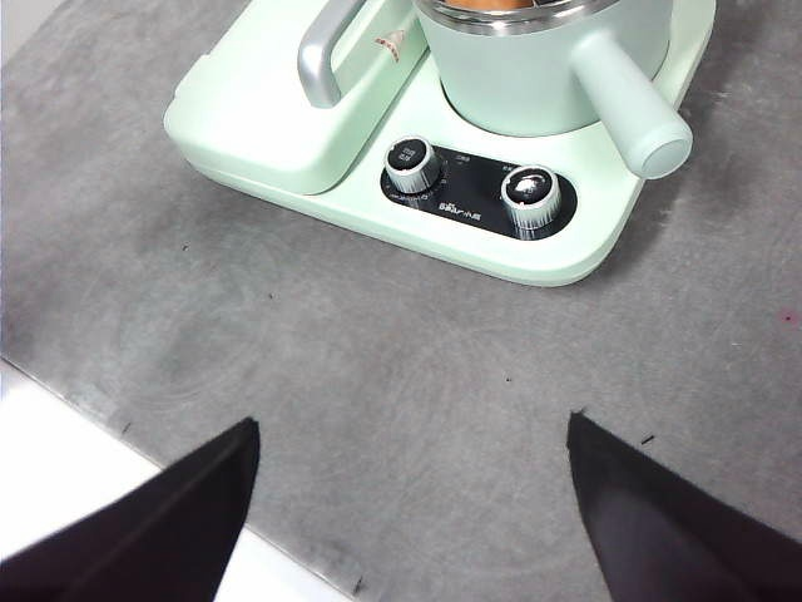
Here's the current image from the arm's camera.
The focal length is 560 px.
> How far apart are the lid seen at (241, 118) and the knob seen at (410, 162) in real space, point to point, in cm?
13.7 cm.
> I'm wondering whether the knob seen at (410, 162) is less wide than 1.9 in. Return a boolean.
True
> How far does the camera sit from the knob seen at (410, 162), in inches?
14.1 in.
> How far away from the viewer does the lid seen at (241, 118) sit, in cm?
40.7 cm.
